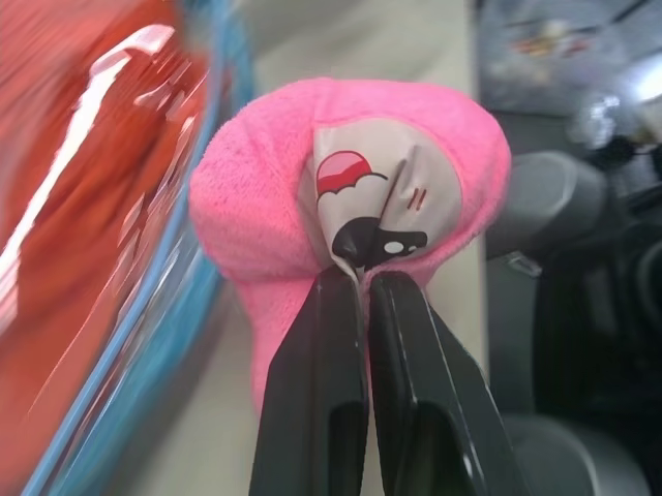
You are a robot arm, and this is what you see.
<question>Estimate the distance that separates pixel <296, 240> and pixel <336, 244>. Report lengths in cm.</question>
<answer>roughly 1.1 centimetres</answer>
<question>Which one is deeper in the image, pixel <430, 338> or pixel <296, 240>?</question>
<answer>Pixel <296, 240>, I'd say.</answer>
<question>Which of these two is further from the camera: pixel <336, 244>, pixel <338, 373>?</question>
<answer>Pixel <336, 244> is deeper.</answer>
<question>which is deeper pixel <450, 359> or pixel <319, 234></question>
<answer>Pixel <319, 234>, by depth.</answer>
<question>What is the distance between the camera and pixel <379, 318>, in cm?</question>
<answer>It's about 7.4 centimetres away.</answer>
